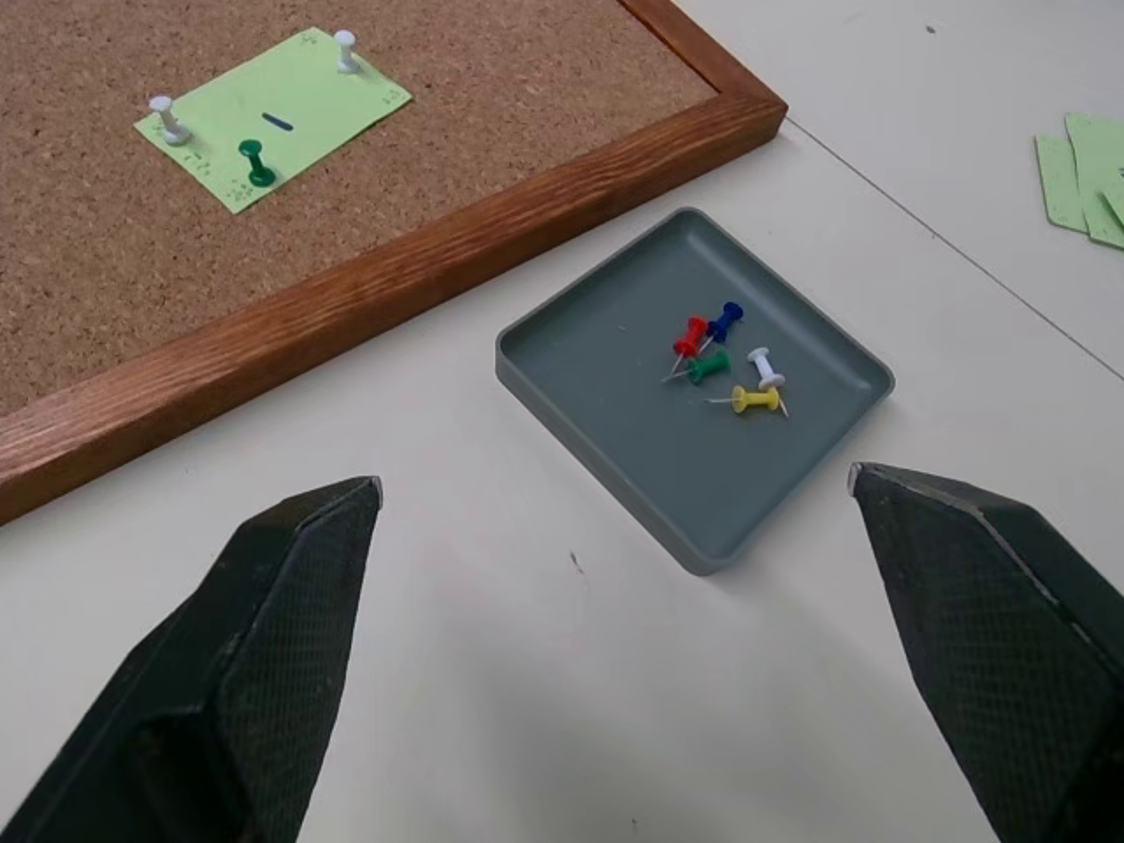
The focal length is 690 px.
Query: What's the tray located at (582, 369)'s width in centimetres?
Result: 9.2 cm
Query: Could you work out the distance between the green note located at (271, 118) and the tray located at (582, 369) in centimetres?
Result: 13.4 cm
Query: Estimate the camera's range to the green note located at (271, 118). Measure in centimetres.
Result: 22.7 cm
